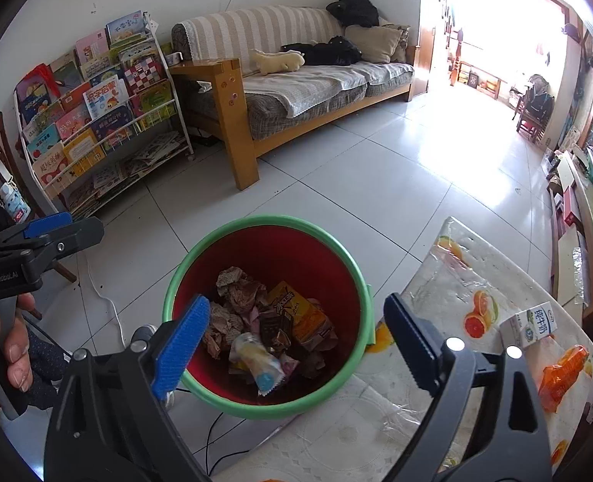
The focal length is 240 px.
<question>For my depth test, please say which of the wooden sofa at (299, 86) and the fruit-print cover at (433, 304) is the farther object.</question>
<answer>wooden sofa</answer>
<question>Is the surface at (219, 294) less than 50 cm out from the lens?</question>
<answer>yes</answer>
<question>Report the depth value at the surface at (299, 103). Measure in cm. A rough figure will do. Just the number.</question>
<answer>91</answer>
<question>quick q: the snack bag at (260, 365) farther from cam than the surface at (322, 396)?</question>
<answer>yes</answer>
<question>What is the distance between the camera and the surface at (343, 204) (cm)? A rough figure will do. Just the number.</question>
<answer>99</answer>
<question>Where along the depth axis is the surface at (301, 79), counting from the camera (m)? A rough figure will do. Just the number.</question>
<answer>0.99</answer>
